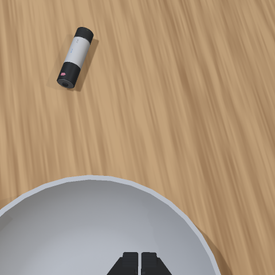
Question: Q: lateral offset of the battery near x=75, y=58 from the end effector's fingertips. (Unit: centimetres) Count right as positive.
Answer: -5.1

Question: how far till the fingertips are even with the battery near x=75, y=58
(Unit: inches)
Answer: 6.5

